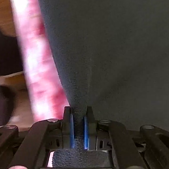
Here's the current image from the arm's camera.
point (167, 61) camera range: 25cm
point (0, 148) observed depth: 7cm
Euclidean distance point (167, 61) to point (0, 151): 24cm
